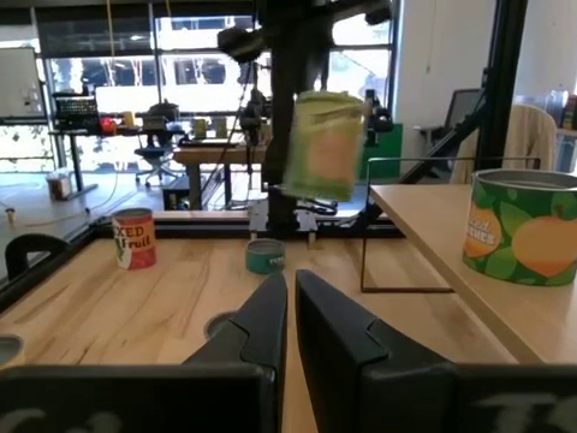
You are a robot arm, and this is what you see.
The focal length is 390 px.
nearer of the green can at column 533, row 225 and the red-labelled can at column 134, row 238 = The green can
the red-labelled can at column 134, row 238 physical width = 0.061 m
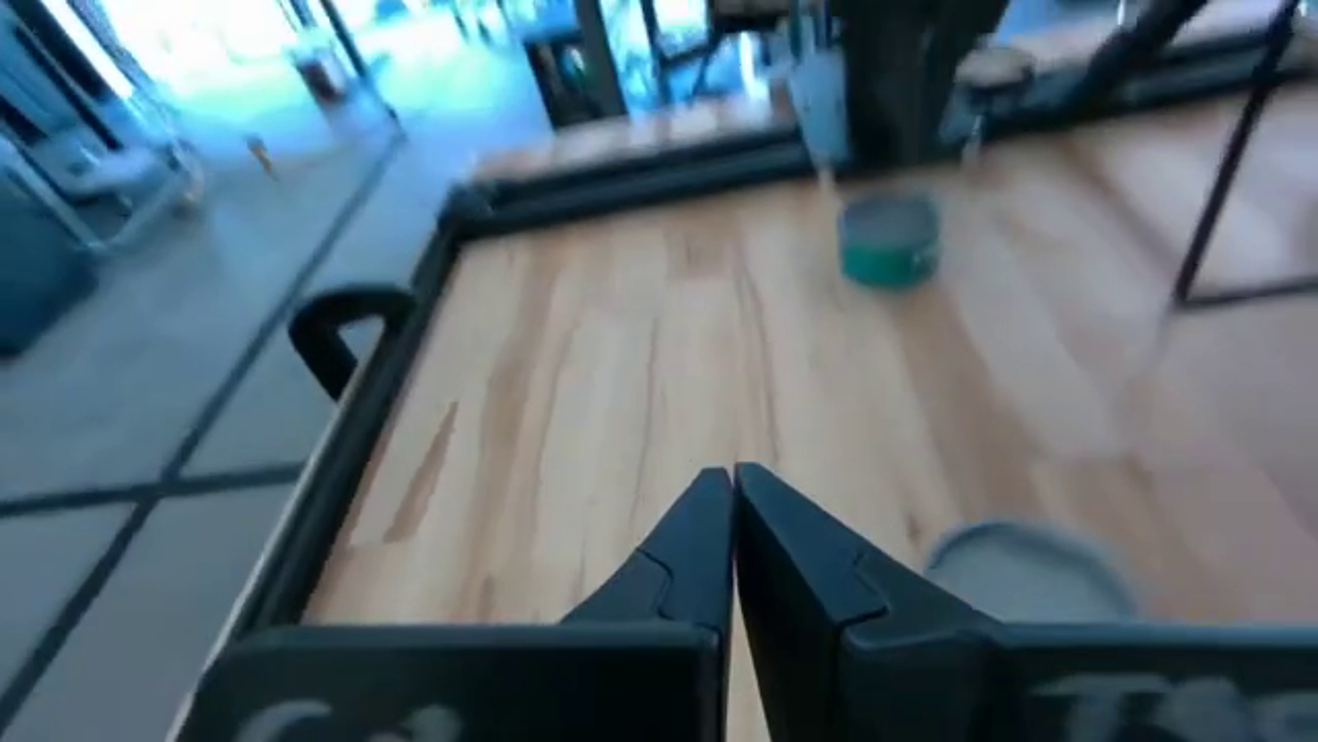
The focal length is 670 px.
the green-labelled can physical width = 0.058 m
